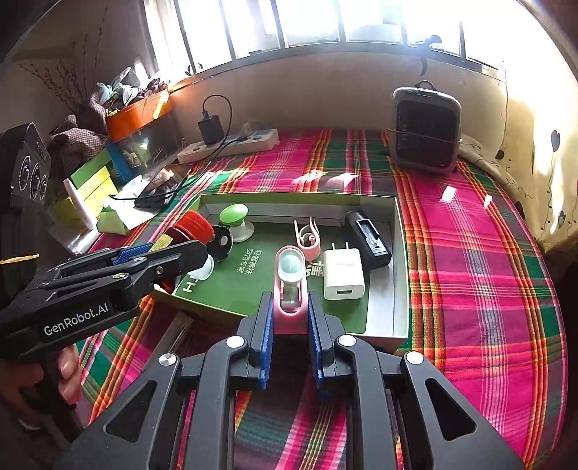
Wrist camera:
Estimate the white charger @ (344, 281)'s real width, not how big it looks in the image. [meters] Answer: 0.032 m
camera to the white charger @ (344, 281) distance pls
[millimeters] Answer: 169 mm
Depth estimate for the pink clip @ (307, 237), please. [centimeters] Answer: 22.2 cm
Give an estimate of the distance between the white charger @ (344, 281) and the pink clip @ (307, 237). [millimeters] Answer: 68 mm
